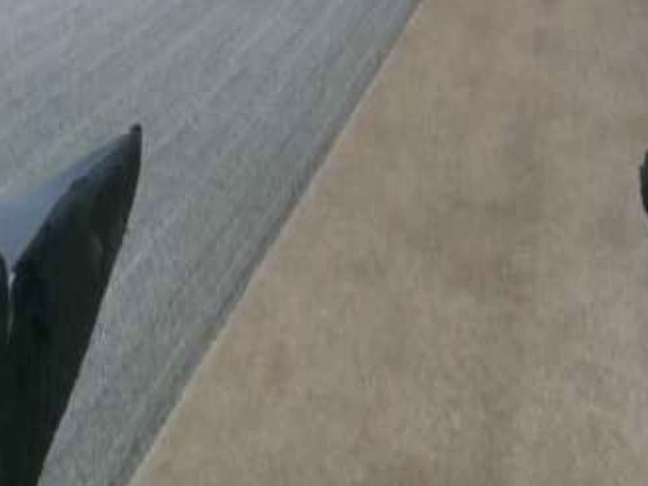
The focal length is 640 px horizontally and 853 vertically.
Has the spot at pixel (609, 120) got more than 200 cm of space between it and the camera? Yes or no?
no

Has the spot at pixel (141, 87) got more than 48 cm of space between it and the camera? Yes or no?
yes

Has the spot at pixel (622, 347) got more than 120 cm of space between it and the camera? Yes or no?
no

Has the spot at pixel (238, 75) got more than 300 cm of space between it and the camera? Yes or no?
no

